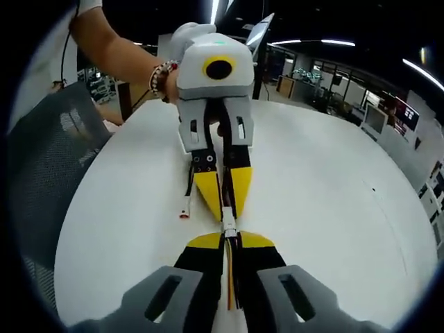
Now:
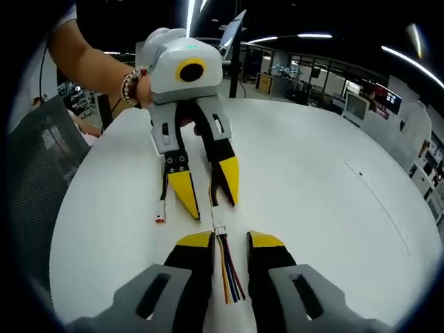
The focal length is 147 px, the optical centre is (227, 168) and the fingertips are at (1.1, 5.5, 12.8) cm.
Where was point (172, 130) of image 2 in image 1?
[201, 129]
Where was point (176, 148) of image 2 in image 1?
[204, 147]
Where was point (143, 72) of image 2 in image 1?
[174, 66]
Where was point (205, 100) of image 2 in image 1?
[232, 100]
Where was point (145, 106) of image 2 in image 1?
[173, 101]
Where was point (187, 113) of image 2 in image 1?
[215, 112]
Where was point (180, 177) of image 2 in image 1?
[206, 177]
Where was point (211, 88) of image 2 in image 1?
[239, 88]
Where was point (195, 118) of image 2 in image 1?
[221, 118]
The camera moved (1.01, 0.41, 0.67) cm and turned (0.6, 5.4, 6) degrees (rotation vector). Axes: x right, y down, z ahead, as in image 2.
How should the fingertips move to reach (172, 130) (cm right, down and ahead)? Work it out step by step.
Same point in image 1: (201, 129)
Lens distortion: too large to triangulate
Estimated depth ≈ 14.2 cm
Right of the camera ≈ -5.7 cm
Down from the camera ≈ -4.0 cm
From the fingertips = (right, down, depth) - fingertips = (-5.7, -4.0, 14.2) - (1.1, 5.5, 12.8) = (-6.8, -9.5, 1.4) cm
Between the fingers? no
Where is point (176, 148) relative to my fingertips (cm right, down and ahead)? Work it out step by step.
Same point in image 1: (204, 147)
Lens distortion: too large to triangulate
Estimated depth ≈ 13.9 cm
Right of the camera ≈ -5.1 cm
Down from the camera ≈ -2.0 cm
From the fingertips = (right, down, depth) - fingertips = (-5.1, -2.0, 13.9) - (1.1, 5.5, 12.8) = (-6.2, -7.5, 1.1) cm
Between the fingers? no
